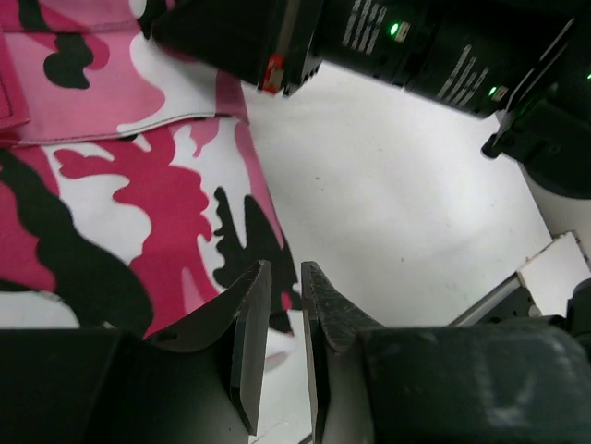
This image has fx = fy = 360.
Prompt: Which one is closer to the lens, the spot at (380, 218) or the spot at (114, 307), in this image?
Response: spot at (114, 307)

Prompt: Which one is closer to the lens, the spot at (355, 18) or the spot at (302, 240), in this image?
Response: spot at (355, 18)

Prompt: Which one is closer to the lens, the spot at (117, 282) or the spot at (287, 134), in this image?
Response: spot at (117, 282)

Prompt: The spot at (369, 20) — depth? Answer in centimetres.
Response: 17.7

Prompt: how far is it the spot at (117, 282) to the spot at (380, 218)
Answer in centimetres.
Response: 23.1

Prompt: Roughly how far is the spot at (287, 134) from the spot at (114, 307) in the actual scene? Answer in centimetres.
Response: 19.4

